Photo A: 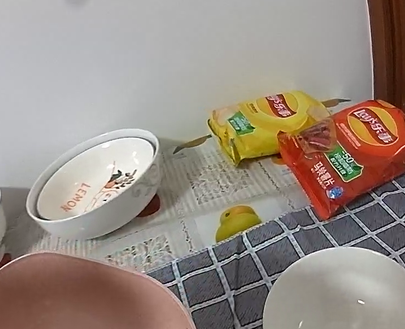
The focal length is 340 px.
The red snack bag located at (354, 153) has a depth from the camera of 13.8 inches.
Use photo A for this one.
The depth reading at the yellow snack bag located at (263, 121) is 18.1 inches.
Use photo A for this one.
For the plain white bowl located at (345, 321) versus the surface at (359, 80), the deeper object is the surface at (359, 80).
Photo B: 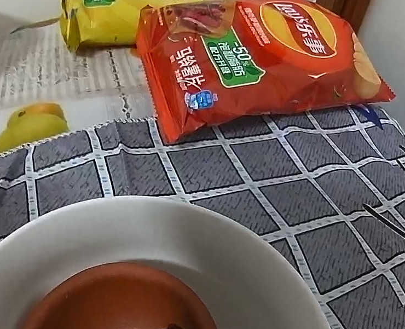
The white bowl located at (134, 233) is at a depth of 4.3 inches.
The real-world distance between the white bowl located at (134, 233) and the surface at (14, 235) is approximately 1.6 inches.
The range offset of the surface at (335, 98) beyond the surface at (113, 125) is 1.5 inches.
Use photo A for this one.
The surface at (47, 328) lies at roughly 5.8 inches from the camera.
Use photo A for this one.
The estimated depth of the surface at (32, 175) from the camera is 20.4 inches.
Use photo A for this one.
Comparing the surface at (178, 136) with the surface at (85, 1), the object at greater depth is the surface at (178, 136).
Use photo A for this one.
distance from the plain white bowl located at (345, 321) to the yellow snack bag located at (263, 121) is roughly 11.6 inches
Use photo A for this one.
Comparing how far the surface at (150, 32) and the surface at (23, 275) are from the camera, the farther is the surface at (150, 32).
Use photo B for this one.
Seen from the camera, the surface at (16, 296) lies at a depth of 3.6 inches.
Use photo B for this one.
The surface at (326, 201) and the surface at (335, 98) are 3.7 inches apart.
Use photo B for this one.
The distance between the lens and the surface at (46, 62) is 10.9 inches.
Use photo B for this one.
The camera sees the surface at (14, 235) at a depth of 3.7 inches.
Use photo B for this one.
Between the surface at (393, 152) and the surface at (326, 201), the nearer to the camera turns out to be the surface at (326, 201).
